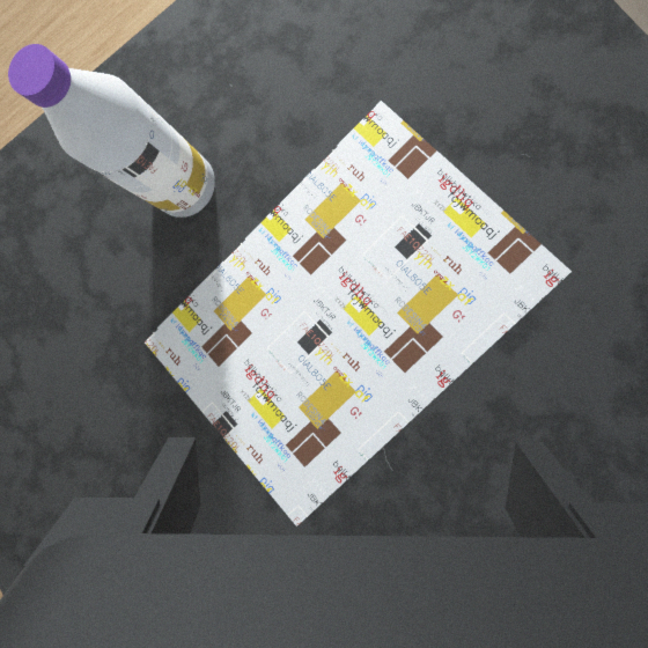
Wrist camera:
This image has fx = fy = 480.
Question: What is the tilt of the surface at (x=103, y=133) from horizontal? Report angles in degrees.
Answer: 63°

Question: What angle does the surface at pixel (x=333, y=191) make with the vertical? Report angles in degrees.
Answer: 90°

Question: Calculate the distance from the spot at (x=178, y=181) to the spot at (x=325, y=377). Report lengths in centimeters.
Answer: 19.8 cm

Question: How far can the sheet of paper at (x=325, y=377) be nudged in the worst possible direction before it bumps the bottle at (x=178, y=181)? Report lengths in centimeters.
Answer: 5.0 cm

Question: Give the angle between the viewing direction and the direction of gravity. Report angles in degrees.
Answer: 12°

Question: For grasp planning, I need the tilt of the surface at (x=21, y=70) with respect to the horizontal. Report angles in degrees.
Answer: 0°

